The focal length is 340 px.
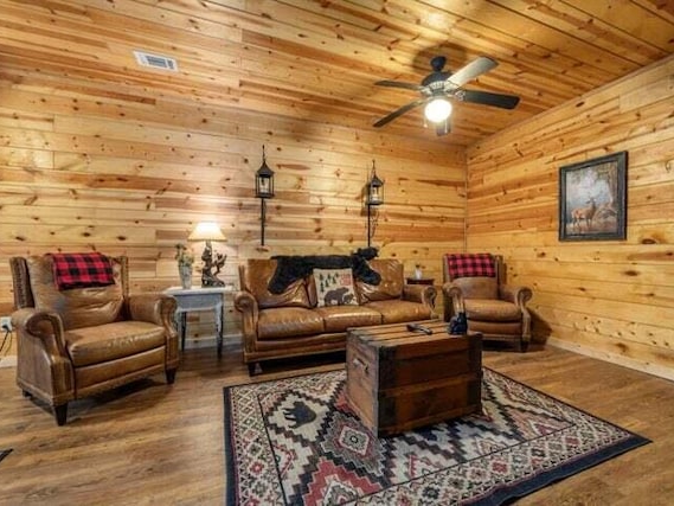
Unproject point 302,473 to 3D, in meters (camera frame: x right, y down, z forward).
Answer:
(-0.16, 1.05, 1.61)

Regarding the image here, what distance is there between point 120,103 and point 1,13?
105 centimetres

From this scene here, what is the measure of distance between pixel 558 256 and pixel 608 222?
0.62 meters

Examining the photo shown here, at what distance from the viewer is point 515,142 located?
4.12 metres

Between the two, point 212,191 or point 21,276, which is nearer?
point 21,276

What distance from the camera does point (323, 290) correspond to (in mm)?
3475

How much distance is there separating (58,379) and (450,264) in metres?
3.71

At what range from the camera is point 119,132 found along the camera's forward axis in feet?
11.4

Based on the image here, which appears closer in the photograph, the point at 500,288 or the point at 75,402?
the point at 75,402

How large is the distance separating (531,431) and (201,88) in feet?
12.8

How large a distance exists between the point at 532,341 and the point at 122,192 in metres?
4.72

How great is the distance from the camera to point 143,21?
7.93ft

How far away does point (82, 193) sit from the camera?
3373mm

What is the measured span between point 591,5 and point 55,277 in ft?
14.1

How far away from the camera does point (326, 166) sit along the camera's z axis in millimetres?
4203

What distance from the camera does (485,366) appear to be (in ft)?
9.78

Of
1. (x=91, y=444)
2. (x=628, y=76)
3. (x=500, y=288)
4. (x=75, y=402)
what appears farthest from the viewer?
(x=500, y=288)

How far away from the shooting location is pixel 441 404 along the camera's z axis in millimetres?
1975

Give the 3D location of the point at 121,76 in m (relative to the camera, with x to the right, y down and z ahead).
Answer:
(-1.97, -1.62, 3.19)

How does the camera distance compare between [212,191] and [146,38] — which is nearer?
[146,38]

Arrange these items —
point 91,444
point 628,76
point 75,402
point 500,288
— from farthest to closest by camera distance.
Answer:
point 500,288 > point 628,76 > point 75,402 > point 91,444

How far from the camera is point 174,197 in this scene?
12.0 feet

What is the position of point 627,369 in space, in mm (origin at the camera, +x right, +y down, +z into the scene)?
(2594, 1036, 2872)
